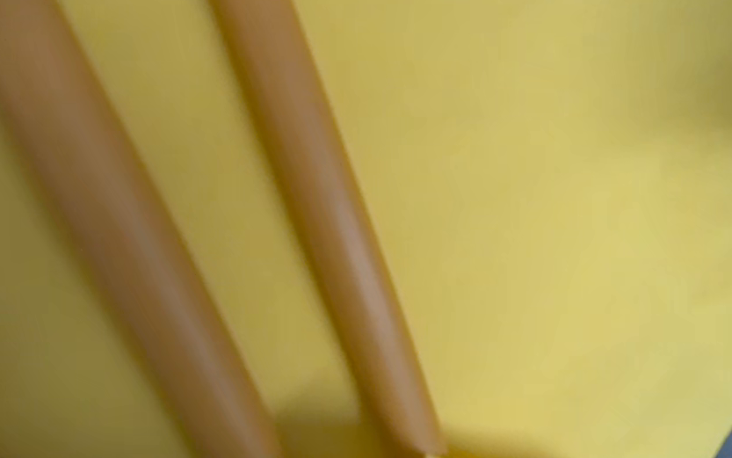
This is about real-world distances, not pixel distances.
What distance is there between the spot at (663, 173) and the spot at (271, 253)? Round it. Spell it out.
Seven centimetres
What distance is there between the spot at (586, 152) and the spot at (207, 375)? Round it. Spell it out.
Six centimetres
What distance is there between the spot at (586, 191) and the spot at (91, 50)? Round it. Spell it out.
Seven centimetres
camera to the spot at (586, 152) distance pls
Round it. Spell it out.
Nine centimetres
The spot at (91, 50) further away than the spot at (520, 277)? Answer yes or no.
No
